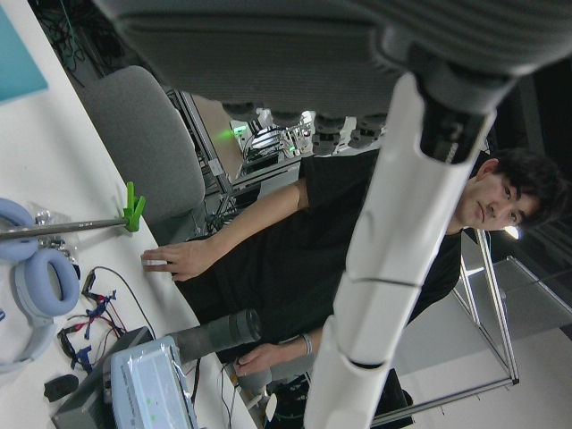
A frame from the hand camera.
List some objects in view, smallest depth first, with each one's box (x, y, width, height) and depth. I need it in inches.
- metal rod: [0, 219, 128, 22], 21.6 in
- blue headphones: [0, 198, 80, 176], 21.7 in
- light blue box: [0, 7, 47, 96], 28.2 in
- dark grey cylinder: [169, 309, 91, 55], 38.4 in
- green clamp: [123, 181, 24, 51], 40.0 in
- grey office chair: [78, 66, 127, 158], 51.9 in

